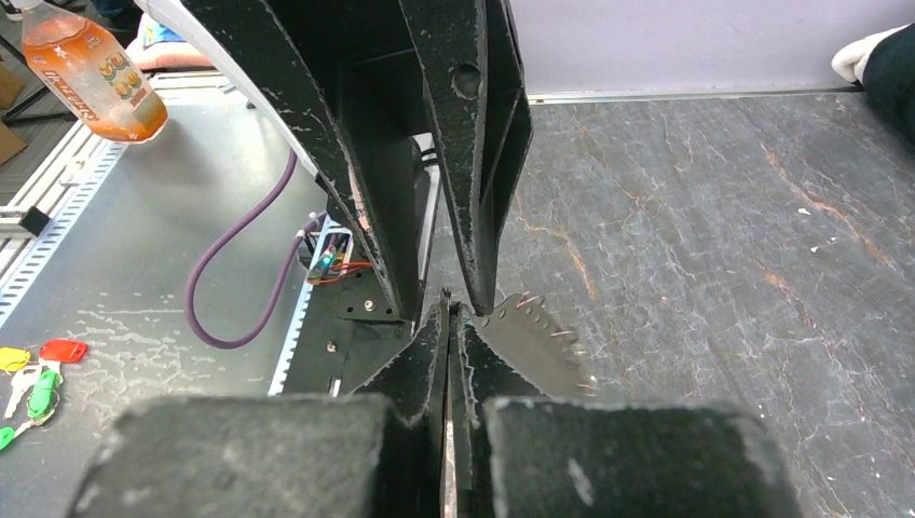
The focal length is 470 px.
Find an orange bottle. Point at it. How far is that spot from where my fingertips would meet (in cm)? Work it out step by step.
Where the fingertips would meet: at (450, 313), depth ~ 15.0 cm
Orange bottle: at (78, 58), depth ~ 55.0 cm
Ahead = object depth - fingertip depth = 55.0 - 15.0 = 40.0 cm
Right of the fingertips ~ -44.7 cm
Down from the fingertips ~ -25.7 cm
Distance = sqrt(ahead**2 + right**2 + down**2) = sqrt(40.0**2 + (-44.7)**2 + (-25.7)**2) = 65.3 cm
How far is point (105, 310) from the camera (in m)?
0.50
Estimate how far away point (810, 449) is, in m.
0.35
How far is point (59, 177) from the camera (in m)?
0.64
